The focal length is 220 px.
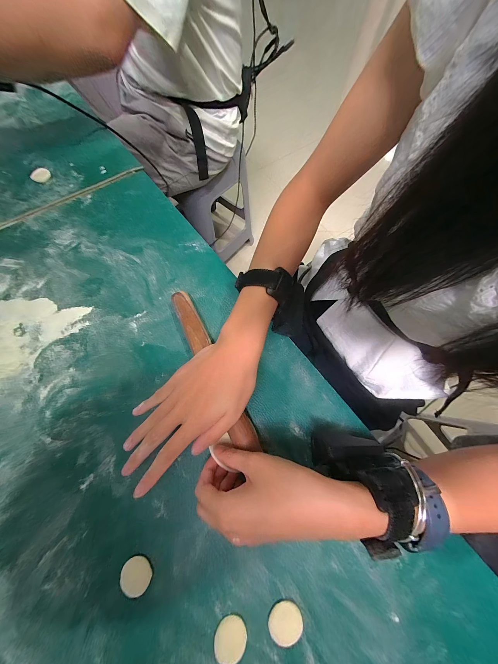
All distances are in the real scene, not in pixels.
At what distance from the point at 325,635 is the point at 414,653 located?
0.083 m

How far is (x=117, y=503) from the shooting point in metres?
0.233

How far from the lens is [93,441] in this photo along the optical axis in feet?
0.824

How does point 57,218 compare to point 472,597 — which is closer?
point 472,597

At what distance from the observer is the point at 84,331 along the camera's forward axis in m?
0.293

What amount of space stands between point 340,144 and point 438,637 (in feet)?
1.556

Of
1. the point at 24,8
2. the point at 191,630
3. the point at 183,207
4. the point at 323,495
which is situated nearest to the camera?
the point at 323,495

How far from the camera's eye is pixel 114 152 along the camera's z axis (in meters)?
0.408

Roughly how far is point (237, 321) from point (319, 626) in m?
0.298

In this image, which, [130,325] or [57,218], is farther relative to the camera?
[57,218]

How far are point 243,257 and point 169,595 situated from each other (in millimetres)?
1182

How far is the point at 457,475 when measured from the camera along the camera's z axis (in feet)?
0.647

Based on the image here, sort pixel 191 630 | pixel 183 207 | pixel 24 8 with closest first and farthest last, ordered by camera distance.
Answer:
pixel 191 630, pixel 24 8, pixel 183 207

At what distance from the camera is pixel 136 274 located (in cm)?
32.7

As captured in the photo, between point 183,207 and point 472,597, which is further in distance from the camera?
point 183,207

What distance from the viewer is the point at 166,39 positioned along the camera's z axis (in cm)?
37.0

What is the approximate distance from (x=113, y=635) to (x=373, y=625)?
24.0 centimetres

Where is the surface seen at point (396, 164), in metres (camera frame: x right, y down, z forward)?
(0.124, -0.140, 0.187)

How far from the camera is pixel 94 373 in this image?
27.6cm

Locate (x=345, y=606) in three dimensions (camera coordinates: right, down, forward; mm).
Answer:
(93, 265, 215)

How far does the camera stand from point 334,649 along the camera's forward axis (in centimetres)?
20.4

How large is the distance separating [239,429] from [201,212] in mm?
851

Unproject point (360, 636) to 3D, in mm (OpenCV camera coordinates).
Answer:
(105, 286, 209)
